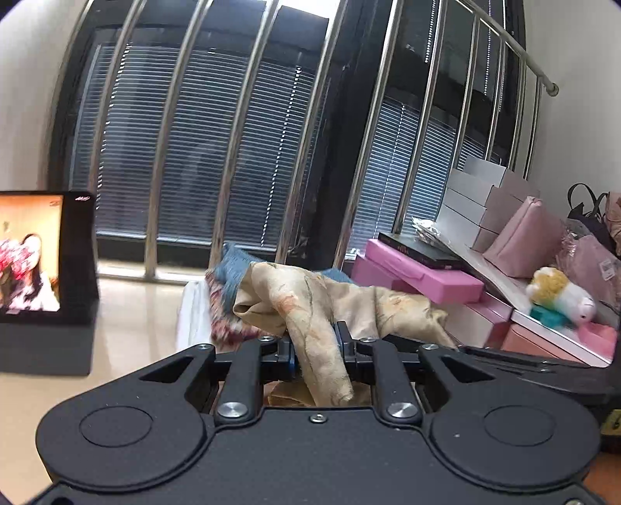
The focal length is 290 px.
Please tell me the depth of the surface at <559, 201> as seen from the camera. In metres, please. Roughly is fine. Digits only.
0.70
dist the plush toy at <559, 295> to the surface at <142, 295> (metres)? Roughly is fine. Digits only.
0.67
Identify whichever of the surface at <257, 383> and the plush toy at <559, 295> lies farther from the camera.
plush toy at <559, 295>
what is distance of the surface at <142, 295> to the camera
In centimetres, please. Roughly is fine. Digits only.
44
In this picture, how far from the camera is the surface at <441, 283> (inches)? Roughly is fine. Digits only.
17
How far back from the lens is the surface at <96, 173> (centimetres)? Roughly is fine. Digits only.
40
